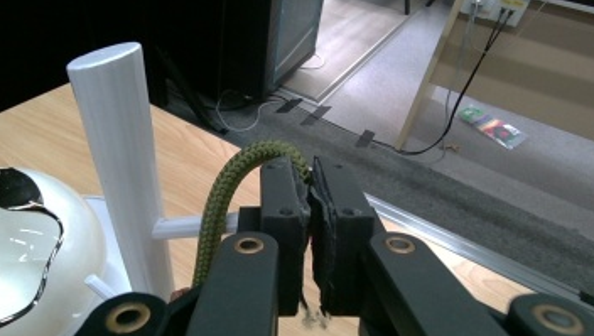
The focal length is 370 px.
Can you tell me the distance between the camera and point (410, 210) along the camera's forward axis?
1336 millimetres

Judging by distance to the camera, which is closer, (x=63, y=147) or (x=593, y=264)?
(x=63, y=147)

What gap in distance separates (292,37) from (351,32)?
871mm

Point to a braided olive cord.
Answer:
(232, 191)

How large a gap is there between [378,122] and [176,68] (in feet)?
3.019

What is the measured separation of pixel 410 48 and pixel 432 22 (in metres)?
0.579

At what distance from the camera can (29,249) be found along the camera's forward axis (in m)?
0.280

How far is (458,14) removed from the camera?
1179mm

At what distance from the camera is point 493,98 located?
1.282 metres

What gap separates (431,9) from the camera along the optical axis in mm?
3005

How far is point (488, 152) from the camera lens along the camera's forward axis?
165.5cm

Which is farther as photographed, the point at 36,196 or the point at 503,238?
the point at 503,238

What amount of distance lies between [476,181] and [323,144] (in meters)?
0.623

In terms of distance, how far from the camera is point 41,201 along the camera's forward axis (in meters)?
0.226

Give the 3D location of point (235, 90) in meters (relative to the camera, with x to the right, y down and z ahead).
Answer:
(-0.278, -0.349, 1.634)

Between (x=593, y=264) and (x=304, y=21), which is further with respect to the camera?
(x=304, y=21)

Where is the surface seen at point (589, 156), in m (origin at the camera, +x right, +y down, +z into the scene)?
(1.321, -0.054, 1.740)

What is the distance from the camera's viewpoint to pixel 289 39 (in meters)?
1.686

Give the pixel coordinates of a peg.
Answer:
(194, 223)
